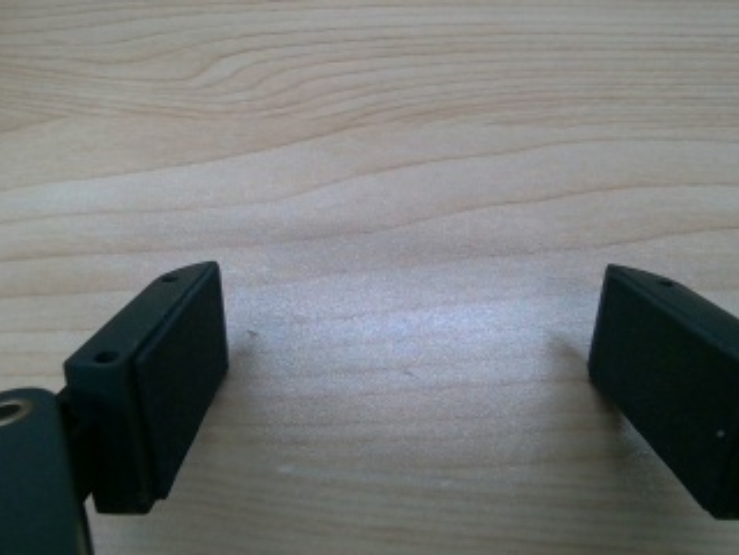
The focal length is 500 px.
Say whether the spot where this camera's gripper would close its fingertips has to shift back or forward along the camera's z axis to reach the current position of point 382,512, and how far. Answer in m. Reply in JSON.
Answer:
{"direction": "back", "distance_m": 0.022}

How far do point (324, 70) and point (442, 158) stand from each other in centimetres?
4.5

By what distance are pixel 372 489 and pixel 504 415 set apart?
0.096ft

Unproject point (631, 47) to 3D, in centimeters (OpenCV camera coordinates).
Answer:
(7.8, -6.9, 14.9)

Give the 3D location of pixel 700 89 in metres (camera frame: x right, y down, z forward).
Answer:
(0.094, -0.053, 0.142)

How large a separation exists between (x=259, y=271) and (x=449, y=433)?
53mm

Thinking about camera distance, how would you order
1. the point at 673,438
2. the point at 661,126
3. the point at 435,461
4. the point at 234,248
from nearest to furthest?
the point at 673,438
the point at 435,461
the point at 234,248
the point at 661,126

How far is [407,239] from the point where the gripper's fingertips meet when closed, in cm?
1.6

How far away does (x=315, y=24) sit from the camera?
0.15m

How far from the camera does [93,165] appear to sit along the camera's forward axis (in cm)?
12.5

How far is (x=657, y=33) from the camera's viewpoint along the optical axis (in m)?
0.15

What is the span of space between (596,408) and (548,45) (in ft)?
0.35

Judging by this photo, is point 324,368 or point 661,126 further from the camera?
point 661,126

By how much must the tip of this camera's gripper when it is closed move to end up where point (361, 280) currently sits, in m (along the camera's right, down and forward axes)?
(-0.010, -0.006, -0.001)

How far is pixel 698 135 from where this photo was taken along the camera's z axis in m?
0.13

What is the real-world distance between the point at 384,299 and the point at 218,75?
0.08 meters

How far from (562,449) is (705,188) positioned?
79 millimetres

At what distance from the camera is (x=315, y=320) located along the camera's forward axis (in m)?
0.11

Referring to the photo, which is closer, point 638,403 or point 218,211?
point 638,403

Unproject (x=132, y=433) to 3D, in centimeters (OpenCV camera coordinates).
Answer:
(-3.0, 2.0, 6.3)

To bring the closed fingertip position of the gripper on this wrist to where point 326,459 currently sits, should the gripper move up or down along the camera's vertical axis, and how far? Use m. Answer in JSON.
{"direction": "down", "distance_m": 0.028}

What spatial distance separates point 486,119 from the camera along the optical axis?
0.442ft

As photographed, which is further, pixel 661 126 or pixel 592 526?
pixel 661 126

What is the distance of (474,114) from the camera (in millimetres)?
136

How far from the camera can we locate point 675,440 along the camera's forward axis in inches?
2.79

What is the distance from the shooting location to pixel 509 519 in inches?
3.54

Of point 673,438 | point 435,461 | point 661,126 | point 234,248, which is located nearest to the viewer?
point 673,438
